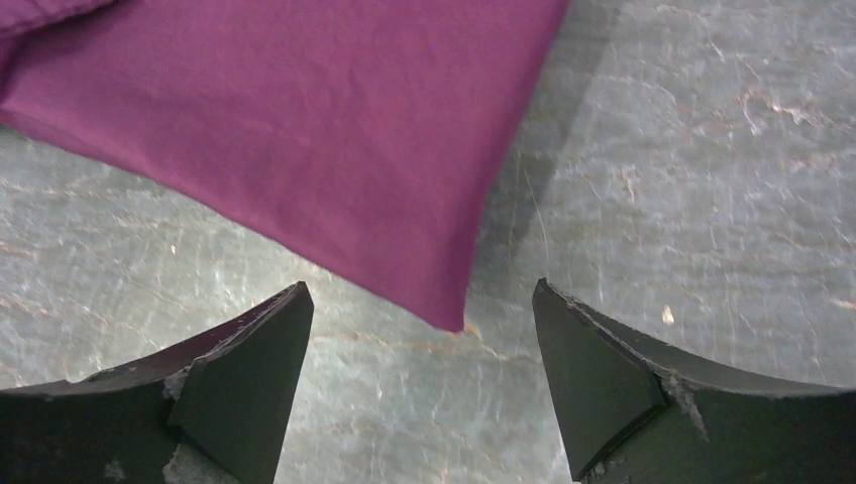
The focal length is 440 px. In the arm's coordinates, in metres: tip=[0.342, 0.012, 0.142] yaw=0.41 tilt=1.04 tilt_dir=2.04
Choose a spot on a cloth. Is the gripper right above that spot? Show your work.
Cloth: at (322, 115)
Spot straight below the gripper: (438, 298)
Error right in the image ~ -0.062 m
Error up in the image ~ 0.099 m
Image right, in the arm's axes = (cos(yaw), sin(yaw)) = (cos(0.41), sin(0.41)) = (0.917, 0.399)
Image up, in the arm's axes = (-sin(yaw), cos(yaw)) = (-0.399, 0.917)
Move = error right * image right + error up * image up = -0.062 * (0.917, 0.399) + 0.099 * (-0.399, 0.917) = (-0.096, 0.066) m
Goal = tip + move = (0.342, 0.012) + (-0.096, 0.066) = (0.246, 0.078) m
Length of the move = sqrt((-0.096)**2 + 0.066**2) = 0.116 m
Lined up (within 0.02 m)? 0.116 >= 0.02, so no
